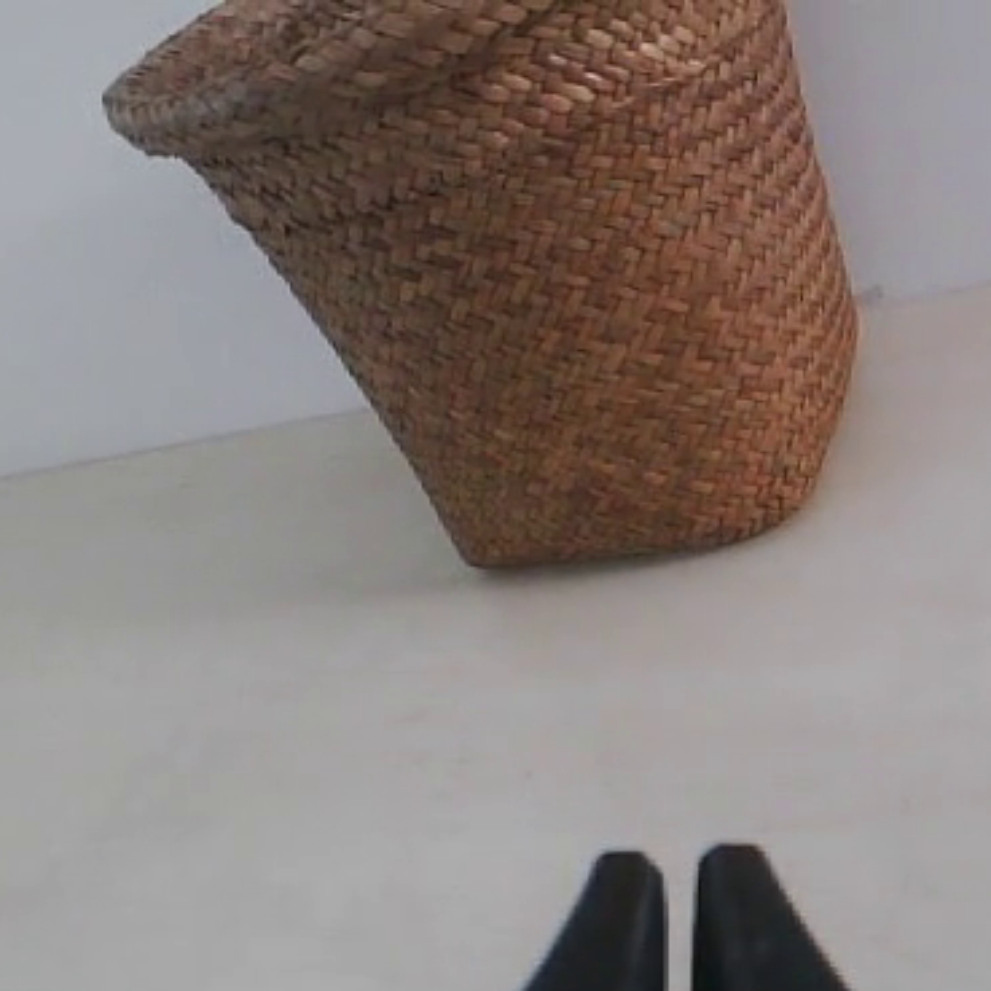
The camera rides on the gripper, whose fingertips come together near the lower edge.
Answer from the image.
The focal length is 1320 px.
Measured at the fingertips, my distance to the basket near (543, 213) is 35.2 cm.
